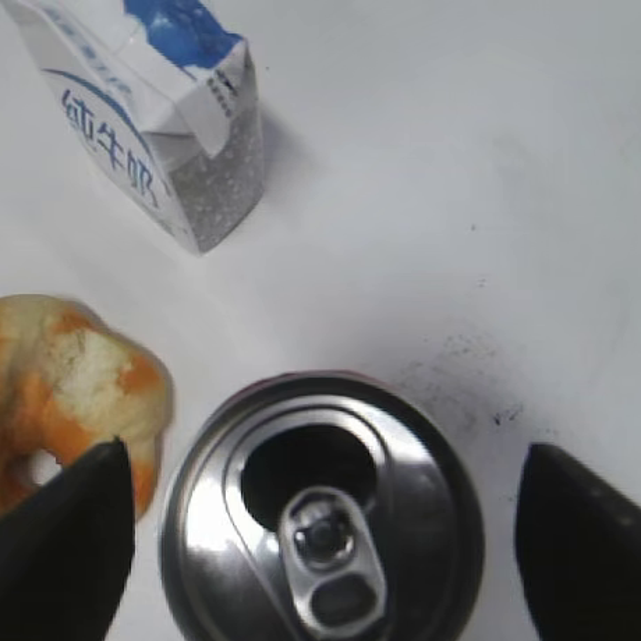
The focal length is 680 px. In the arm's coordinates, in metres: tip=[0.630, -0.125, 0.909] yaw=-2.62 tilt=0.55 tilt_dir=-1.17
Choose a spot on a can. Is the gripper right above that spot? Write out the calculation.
Can: pixel (322, 537)
Where the gripper would land: (325, 500)
Gap right in the picture ≈ -0.002 m
Gap up in the picture ≈ -0.005 m
Picture right, in the arm's axes = (cos(yaw), sin(yaw)) = (cos(-2.62), sin(-2.62)) = (-0.867, -0.498)
Picture up, in the arm's axes = (-sin(yaw), cos(yaw)) = (0.498, -0.867)
Move = gap right × picture right + gap up × picture up = -0.002 × (-0.867, -0.498) + (-0.005) × (0.498, -0.867) = (-0.001, 0.005) m
Goal = tip + move = (0.630, -0.125) + (-0.001, 0.005) = (0.629, -0.120) m
Length of the move = √((-0.001)² + 0.005²) = 0.005 m
Lined up (within 0.02 m)? 0.005 < 0.02, so yes
